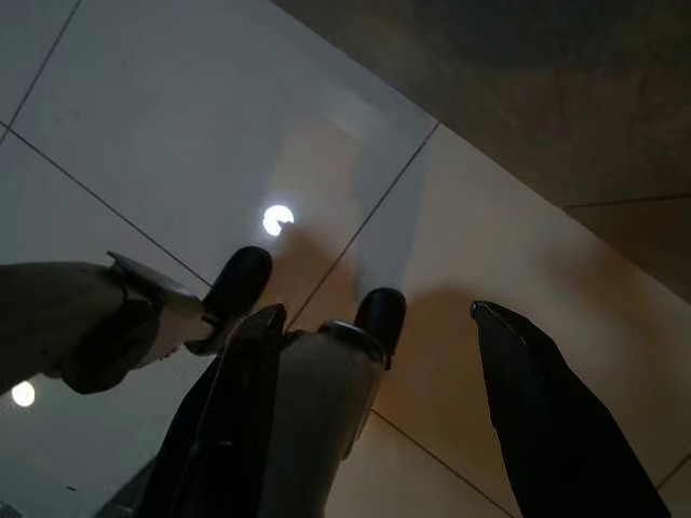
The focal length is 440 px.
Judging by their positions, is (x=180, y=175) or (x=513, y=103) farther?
(x=180, y=175)

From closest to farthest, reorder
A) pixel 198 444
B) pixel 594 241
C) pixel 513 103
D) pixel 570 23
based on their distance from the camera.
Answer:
pixel 198 444 < pixel 570 23 < pixel 513 103 < pixel 594 241

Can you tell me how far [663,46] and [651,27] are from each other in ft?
0.042

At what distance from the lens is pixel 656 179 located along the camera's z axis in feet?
1.102

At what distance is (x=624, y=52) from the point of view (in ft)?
0.750

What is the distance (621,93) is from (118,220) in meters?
0.707

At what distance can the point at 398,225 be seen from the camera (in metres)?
0.645

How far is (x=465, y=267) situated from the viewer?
61.9 cm

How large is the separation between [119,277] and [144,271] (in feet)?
0.133

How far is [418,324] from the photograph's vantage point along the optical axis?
0.650m

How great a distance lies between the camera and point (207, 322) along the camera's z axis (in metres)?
0.523

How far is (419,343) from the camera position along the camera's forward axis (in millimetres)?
651

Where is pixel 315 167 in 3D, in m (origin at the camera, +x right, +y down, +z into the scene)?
(-0.044, -0.122, 0.638)

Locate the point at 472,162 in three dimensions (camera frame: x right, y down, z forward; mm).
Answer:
(179, -126, 614)

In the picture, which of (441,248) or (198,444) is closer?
(198,444)

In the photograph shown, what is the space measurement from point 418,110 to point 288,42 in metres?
0.218

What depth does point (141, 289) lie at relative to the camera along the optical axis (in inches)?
14.63

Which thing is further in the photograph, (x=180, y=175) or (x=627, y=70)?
(x=180, y=175)

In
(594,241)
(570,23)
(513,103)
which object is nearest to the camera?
(570,23)

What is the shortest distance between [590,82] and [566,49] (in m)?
0.032

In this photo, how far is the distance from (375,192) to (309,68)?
205 mm

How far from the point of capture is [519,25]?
26.6 centimetres

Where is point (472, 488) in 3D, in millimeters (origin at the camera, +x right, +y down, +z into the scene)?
(189, 355, 644)
